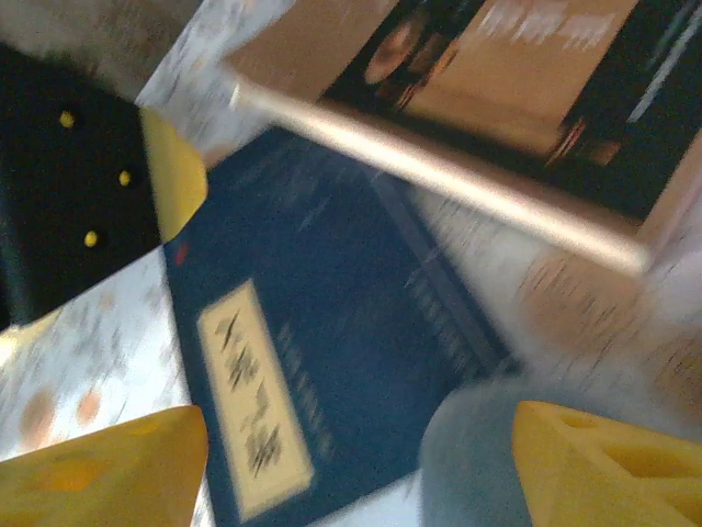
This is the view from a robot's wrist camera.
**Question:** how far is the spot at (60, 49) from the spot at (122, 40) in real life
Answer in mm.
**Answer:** 50 mm.

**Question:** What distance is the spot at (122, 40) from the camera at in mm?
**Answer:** 384 mm.

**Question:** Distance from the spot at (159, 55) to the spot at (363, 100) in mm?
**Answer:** 322 mm.

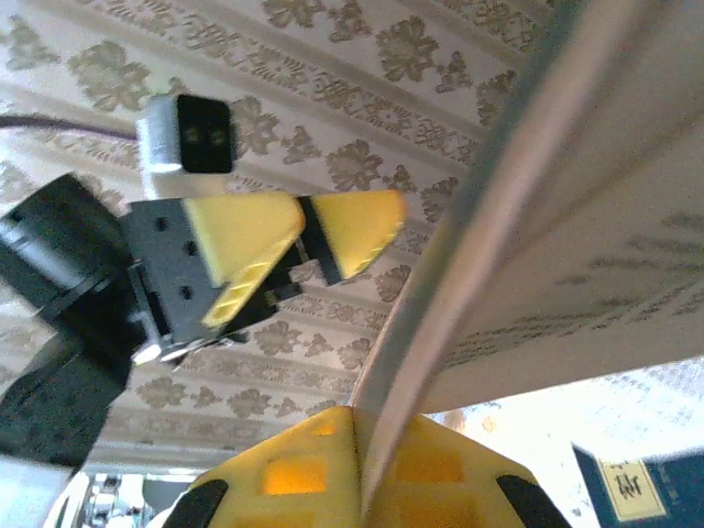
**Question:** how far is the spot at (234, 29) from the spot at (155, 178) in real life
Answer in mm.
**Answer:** 270 mm.

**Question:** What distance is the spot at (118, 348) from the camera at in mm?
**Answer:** 272 mm.

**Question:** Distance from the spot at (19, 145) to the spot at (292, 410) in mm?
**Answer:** 532 mm.

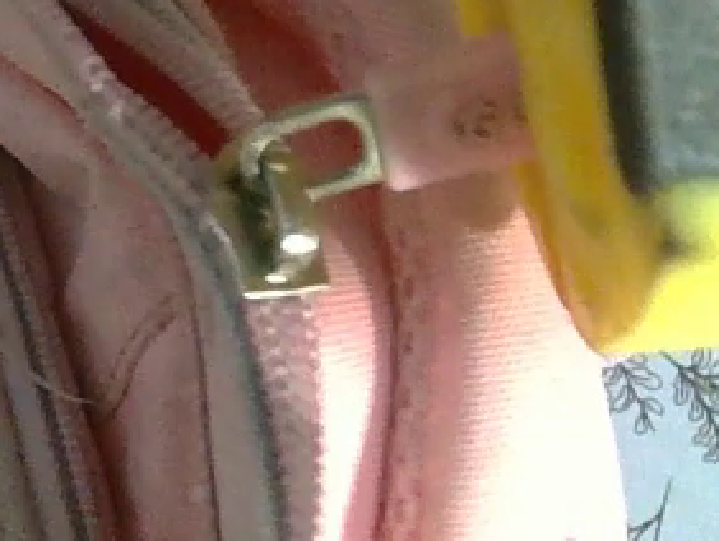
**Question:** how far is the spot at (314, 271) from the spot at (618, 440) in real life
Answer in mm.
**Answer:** 116 mm.

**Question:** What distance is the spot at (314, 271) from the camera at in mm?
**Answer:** 79 mm.

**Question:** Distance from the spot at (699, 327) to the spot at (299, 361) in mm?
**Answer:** 30 mm.

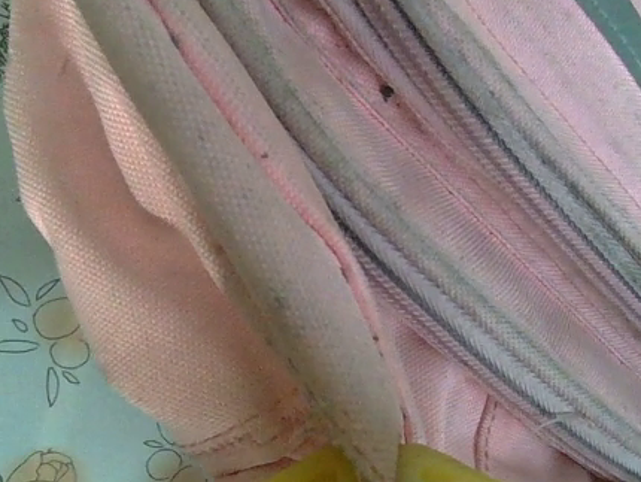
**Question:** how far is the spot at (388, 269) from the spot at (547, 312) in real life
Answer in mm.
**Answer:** 46 mm.

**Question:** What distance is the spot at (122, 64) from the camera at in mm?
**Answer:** 77 mm.

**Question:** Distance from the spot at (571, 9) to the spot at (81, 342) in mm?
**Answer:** 155 mm.

